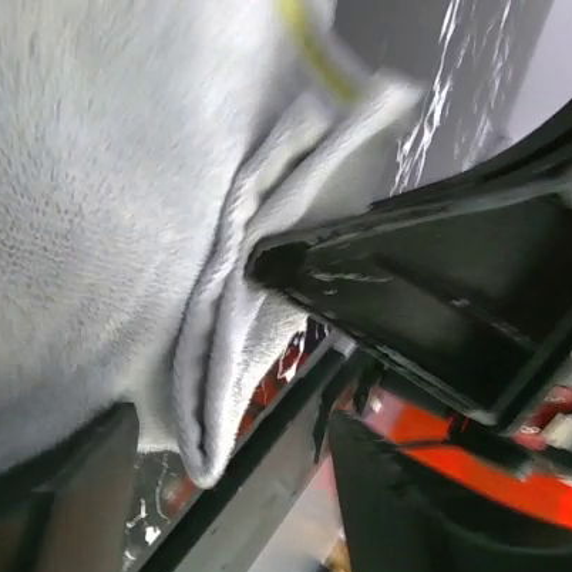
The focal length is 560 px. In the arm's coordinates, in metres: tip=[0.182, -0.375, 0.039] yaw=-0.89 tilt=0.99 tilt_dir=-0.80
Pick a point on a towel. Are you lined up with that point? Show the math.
Towel: pixel (32, 188)
Spot straight below the gripper: (189, 395)
Gap right in the image ~ -0.023 m
Gap up in the image ~ 0.070 m
Image right, in the arm's axes = (cos(yaw), sin(yaw)) = (cos(-0.89), sin(-0.89)) = (0.629, -0.777)
Image up, in the arm's axes = (-sin(yaw), cos(yaw)) = (0.777, 0.629)
Move = gap right * image right + gap up * image up = -0.023 * (0.629, -0.777) + 0.070 * (0.777, 0.629) = (0.040, 0.062) m
Target = tip + move = (0.182, -0.375) + (0.040, 0.062) = (0.222, -0.313) m
Length of the move = sqrt(0.040**2 + 0.062**2) = 0.074 m
Lined up (within 0.02 m)? 0.074 >= 0.02, so no
